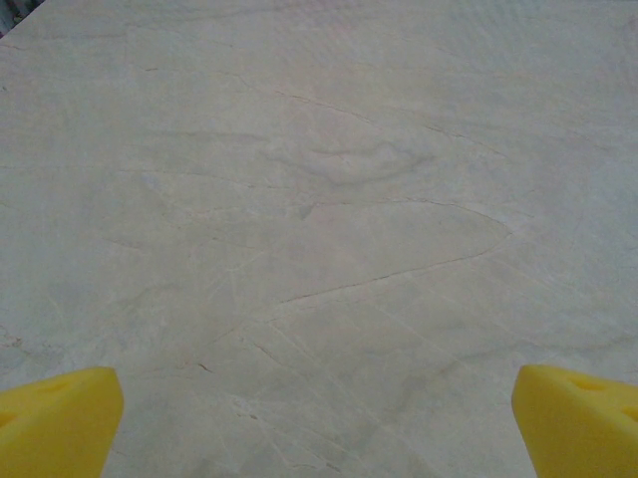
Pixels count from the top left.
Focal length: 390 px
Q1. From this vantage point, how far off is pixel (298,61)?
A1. About 29.0cm

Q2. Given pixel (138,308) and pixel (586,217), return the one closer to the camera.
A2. Pixel (138,308)

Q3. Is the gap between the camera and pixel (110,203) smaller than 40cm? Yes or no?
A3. Yes

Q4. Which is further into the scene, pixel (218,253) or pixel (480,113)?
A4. Pixel (480,113)

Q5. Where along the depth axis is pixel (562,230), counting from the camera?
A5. About 19.3cm

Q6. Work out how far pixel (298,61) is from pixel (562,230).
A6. About 21.0cm

